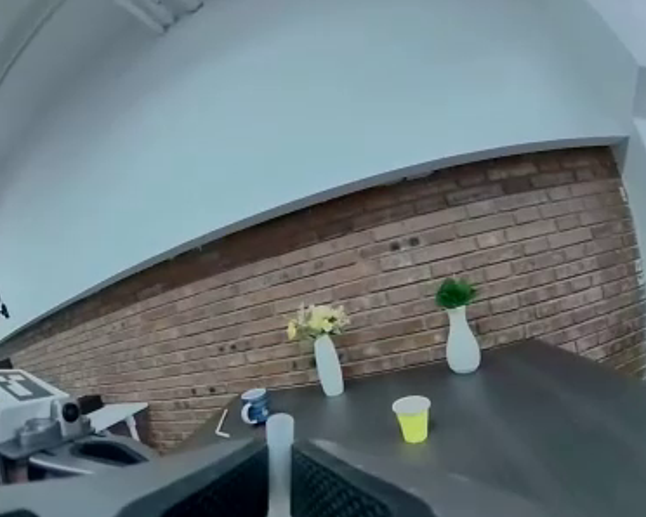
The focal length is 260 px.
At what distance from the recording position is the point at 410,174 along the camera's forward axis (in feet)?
3.085

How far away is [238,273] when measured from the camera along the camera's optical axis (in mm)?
1063

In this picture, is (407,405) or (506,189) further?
(506,189)

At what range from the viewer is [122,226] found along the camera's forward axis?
1.034 metres

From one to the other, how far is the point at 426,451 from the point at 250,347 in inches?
31.34

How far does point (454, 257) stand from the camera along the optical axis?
94.4cm

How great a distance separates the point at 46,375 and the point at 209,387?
67.56 inches

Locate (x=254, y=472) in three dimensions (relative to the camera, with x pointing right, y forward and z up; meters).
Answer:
(-0.025, 0.077, -0.083)

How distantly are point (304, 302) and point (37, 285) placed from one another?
71.45 inches

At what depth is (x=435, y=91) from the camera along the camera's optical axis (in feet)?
2.935

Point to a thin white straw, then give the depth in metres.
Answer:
(278, 516), 0.080 metres

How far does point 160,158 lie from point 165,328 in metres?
0.804

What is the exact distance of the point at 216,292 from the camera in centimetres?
107.0

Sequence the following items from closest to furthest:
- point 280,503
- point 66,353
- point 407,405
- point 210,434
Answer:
point 280,503 < point 407,405 < point 210,434 < point 66,353

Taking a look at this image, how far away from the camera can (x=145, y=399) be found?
1063 mm

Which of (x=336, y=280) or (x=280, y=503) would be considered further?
(x=336, y=280)

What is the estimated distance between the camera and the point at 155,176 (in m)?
1.027

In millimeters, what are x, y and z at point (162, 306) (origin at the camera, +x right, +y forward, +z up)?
(-779, 1108, -210)
